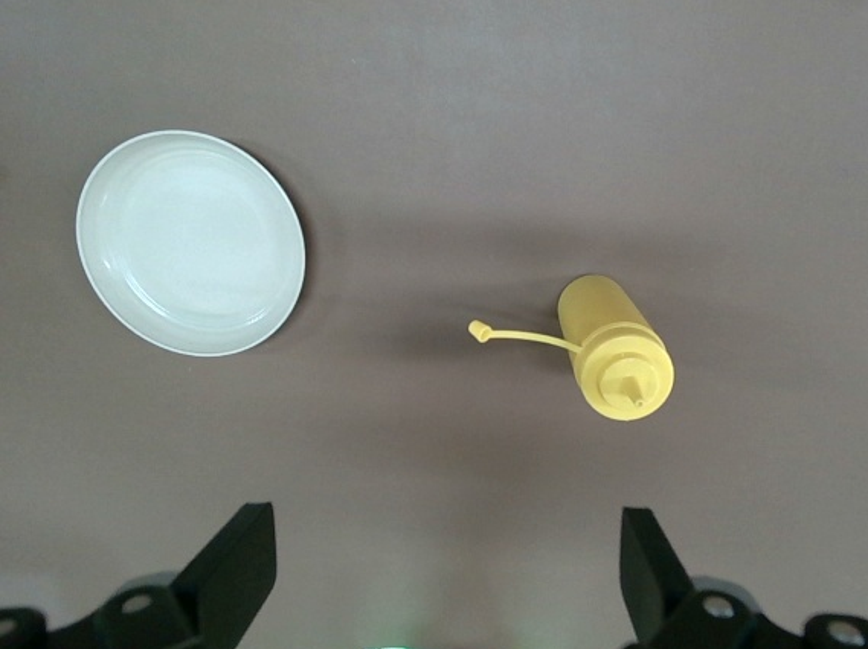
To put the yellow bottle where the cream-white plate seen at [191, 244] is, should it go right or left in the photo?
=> left
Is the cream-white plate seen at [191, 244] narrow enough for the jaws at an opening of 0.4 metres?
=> yes
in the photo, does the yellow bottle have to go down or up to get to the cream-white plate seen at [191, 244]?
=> up
